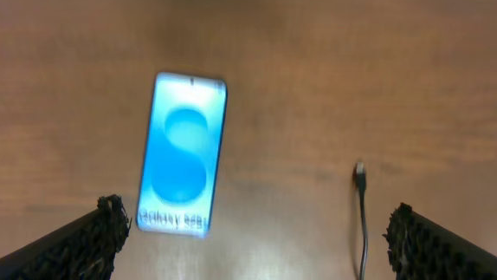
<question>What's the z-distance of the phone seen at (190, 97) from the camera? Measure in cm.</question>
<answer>about 28.6 cm</answer>
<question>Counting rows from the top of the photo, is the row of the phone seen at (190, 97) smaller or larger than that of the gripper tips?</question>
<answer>smaller</answer>
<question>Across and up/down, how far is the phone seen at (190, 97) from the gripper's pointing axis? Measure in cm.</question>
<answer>left by 6.7 cm / down by 2.9 cm</answer>
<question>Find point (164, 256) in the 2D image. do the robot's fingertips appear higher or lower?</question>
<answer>higher</answer>
